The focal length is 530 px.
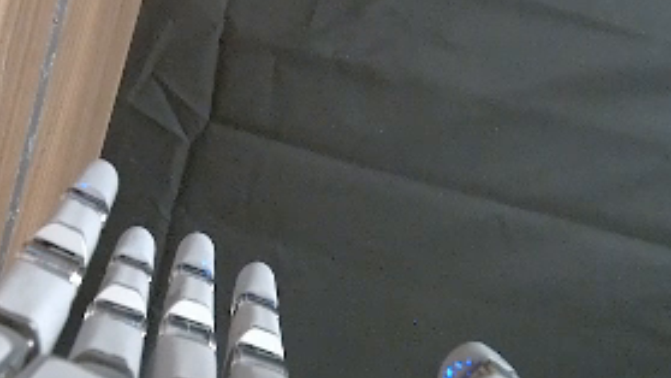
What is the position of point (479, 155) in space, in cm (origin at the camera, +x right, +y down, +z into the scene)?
(16.0, -3.1, 69.3)

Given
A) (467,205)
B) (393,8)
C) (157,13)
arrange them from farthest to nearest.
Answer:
1. (467,205)
2. (393,8)
3. (157,13)

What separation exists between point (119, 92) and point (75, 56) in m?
0.217

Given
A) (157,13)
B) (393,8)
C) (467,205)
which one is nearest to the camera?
(157,13)

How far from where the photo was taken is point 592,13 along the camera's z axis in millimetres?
699

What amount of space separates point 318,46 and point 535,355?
0.462m

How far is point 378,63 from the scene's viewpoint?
0.649 meters

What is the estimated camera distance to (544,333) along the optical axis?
750 millimetres

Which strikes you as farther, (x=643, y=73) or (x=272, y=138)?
(x=643, y=73)

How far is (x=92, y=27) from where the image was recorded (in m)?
0.398

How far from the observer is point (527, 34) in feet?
2.247

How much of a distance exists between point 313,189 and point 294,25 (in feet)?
0.556

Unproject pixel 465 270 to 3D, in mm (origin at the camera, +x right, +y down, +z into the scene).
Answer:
(154, 99, 712)

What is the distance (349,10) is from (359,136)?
125 millimetres

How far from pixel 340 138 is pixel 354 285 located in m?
0.168

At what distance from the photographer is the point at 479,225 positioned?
2.320 ft

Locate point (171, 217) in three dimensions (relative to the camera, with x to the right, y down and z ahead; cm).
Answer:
(-19.7, 3.1, 61.5)

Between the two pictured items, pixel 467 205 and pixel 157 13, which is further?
pixel 467 205

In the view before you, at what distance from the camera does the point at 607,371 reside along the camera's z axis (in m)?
0.781

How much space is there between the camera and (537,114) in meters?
0.702

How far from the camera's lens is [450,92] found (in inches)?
26.54

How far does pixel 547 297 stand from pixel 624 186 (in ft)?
0.487

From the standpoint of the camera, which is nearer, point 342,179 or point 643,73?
point 342,179
